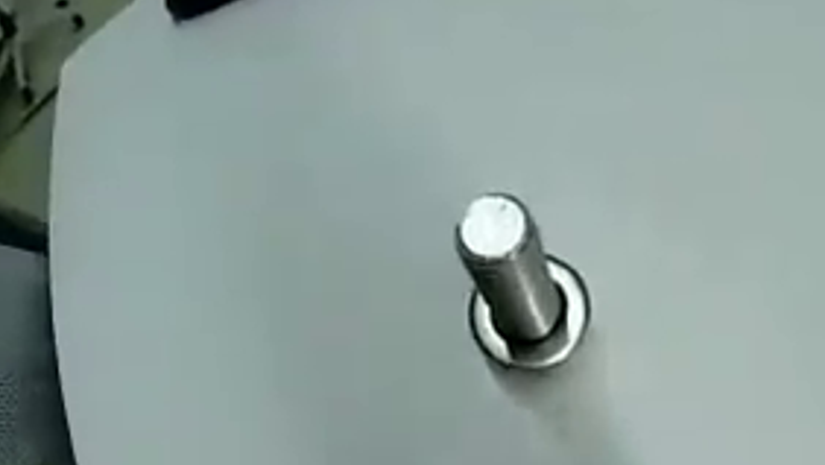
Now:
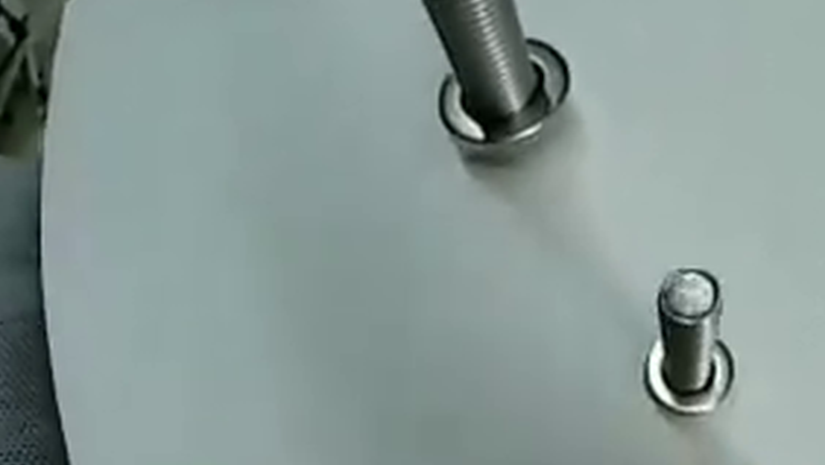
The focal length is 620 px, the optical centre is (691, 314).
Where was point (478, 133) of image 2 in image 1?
[507, 353]
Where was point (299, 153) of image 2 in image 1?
[329, 330]
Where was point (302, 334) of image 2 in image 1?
out of view
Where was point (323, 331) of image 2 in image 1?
out of view
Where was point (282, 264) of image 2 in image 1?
[323, 443]
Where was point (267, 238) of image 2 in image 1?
[305, 414]
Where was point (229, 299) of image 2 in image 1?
out of view
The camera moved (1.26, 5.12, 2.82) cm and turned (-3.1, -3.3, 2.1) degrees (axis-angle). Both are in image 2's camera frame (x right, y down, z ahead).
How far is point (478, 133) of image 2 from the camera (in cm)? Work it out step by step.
Match in image 1: (507, 353)
Lens distortion: too large to triangulate
Depth by eye ≈ 15.0 cm
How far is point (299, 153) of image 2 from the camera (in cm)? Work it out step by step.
Match in image 1: (329, 330)
Lens distortion: too large to triangulate
Depth by eye ≈ 16.4 cm
